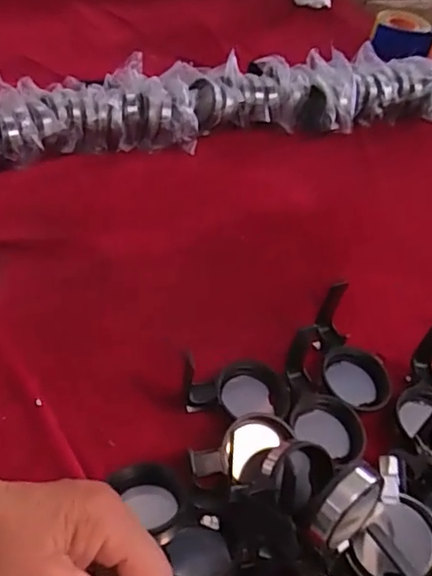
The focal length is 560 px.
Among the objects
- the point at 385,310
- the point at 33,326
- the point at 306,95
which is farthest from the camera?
the point at 306,95

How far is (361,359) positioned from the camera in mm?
608

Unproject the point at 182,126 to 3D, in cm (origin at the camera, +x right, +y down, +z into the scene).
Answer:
(-4.8, -23.0, 79.0)

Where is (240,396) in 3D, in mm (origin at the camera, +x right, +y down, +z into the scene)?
(24, 108, 567)

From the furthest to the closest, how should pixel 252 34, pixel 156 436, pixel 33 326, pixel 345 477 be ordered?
pixel 252 34, pixel 33 326, pixel 156 436, pixel 345 477

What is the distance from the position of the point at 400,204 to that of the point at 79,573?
68.5 cm

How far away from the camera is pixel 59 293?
628 mm

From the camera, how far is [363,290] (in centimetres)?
70.4

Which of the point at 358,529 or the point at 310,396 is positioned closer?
the point at 358,529

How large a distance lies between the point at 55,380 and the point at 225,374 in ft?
0.58

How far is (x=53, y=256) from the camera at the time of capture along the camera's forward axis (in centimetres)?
65.2

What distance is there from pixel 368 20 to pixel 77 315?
1.01 metres

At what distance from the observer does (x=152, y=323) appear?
2.086 ft

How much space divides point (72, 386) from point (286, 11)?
103.6cm

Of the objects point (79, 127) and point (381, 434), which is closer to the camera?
point (381, 434)

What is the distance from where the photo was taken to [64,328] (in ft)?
1.99

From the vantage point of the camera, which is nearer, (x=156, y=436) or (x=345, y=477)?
(x=345, y=477)

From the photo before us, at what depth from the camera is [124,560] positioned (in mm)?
249

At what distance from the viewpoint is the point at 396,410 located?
58.1 cm

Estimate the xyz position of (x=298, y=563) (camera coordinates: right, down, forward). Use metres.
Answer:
(0.060, 0.204, 0.425)

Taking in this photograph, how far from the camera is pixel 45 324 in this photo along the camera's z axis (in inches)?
23.76

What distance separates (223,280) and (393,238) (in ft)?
0.79

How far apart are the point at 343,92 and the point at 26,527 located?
80.1 centimetres
